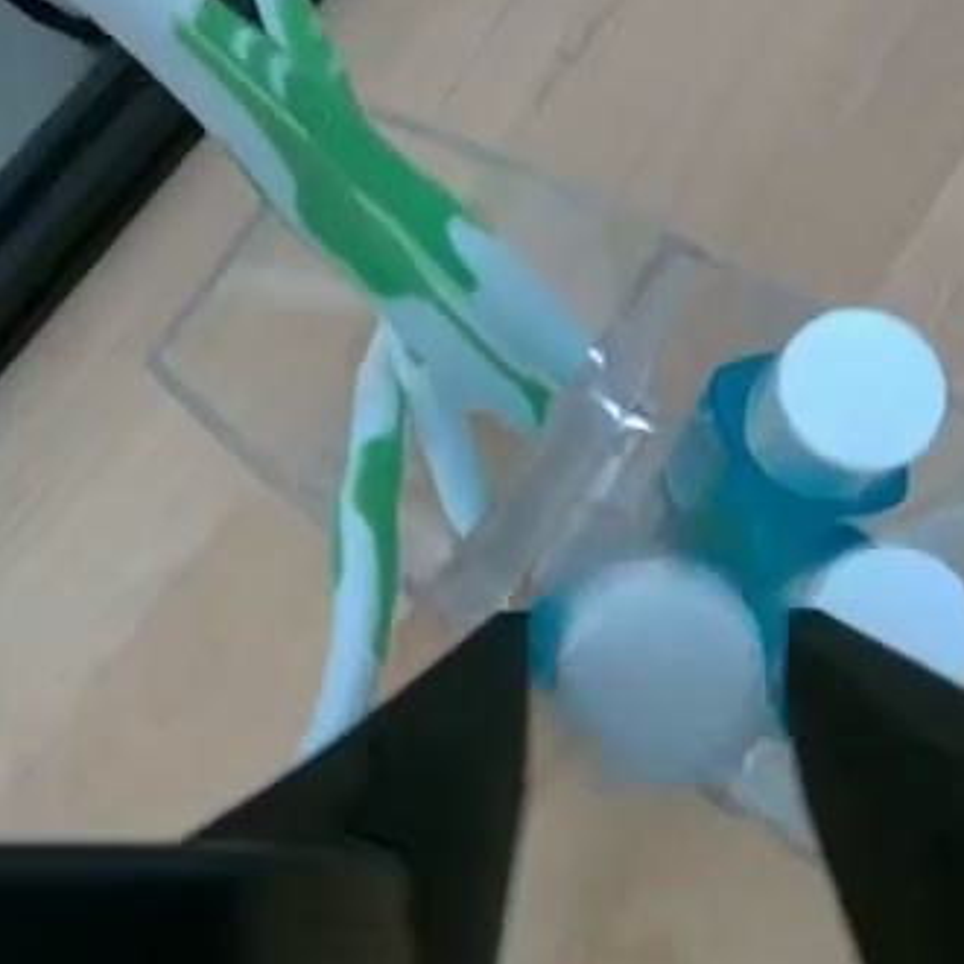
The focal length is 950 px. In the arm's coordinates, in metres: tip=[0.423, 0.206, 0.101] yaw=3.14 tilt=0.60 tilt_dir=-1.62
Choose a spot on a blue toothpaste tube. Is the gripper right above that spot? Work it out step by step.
Blue toothpaste tube: pixel (629, 658)
Spot straight below the gripper: (650, 641)
Offset right in the picture ~ -0.003 m
Offset up in the picture ~ -0.002 m
Picture right, in the arm's axes = (cos(yaw), sin(yaw)) = (cos(3.14), sin(3.14)) = (-1.000, 0.002)
Picture up, in the arm's axes = (-sin(yaw), cos(yaw)) = (-0.002, -1.000)
Move = offset right * picture right + offset up * picture up = -0.003 * (-1.000, 0.002) + (-0.002) * (-0.002, -1.000) = (0.003, 0.002) m
New position = tip + move = (0.423, 0.206) + (0.003, 0.002) = (0.426, 0.208) m
Distance to move = sqrt(0.003**2 + 0.002**2) = 0.004 m
Lined up (within 0.02 m)? 0.004 < 0.02, so yes
